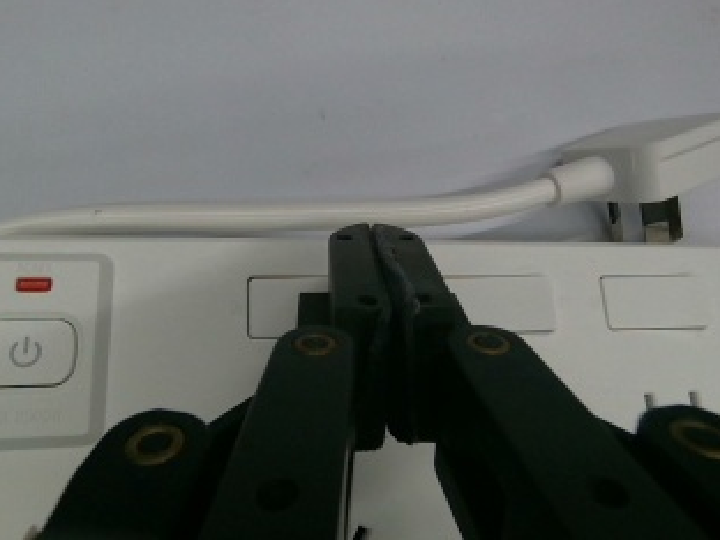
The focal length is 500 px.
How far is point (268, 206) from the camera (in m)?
0.13
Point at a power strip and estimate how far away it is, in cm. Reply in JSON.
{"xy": [100, 328], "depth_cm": 10.4}
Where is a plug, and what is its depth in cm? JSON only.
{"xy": [668, 153], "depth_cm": 12.9}
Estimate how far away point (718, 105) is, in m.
0.18
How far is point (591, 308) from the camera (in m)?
0.13
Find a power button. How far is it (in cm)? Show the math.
Location: (26, 349)
Opposite edges: (26, 319), (26, 386)
Span in pixels = 386 - 319 = 67 px
True span ≈ 1.3 cm
Distance = focal length × true span / span in pixels = 500 × 1.3 / 67 = 9.7 cm
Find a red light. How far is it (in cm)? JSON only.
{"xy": [33, 285], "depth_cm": 10.3}
